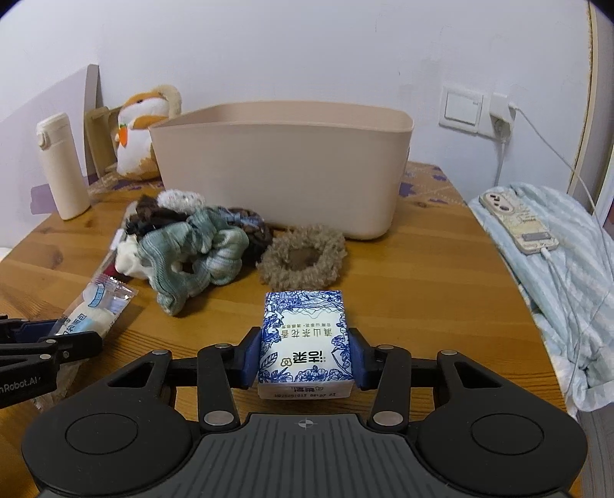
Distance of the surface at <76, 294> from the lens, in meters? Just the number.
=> 0.217
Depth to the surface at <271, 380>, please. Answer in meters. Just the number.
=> 0.114
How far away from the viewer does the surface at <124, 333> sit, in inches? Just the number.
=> 7.4
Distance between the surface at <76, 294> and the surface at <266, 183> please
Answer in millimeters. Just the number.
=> 225
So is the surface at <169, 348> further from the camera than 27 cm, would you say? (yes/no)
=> no
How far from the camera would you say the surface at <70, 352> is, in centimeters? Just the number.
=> 12.5
